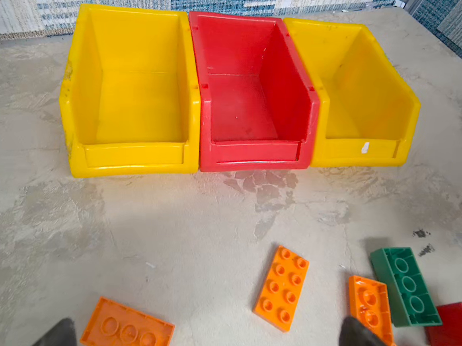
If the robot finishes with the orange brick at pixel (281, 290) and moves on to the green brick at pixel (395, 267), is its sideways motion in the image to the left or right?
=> right
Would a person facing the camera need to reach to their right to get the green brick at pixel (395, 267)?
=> no
